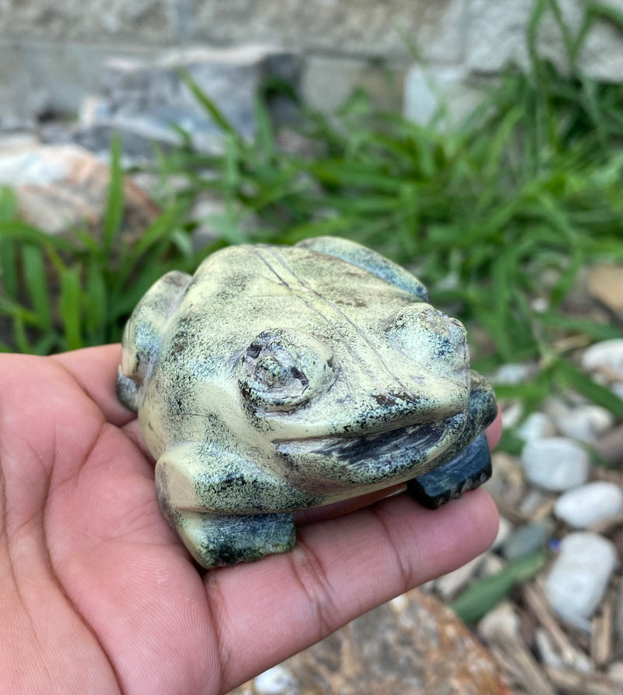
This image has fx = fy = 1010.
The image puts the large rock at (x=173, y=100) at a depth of 94.9 cm.
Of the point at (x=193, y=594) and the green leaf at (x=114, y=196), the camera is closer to the point at (x=193, y=594).
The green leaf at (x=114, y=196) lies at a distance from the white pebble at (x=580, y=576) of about 39.1 cm.
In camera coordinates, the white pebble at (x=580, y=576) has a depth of 54.4 cm.
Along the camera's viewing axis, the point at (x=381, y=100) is 99.8 cm out.
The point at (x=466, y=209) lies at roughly 75.9 cm from the camera.
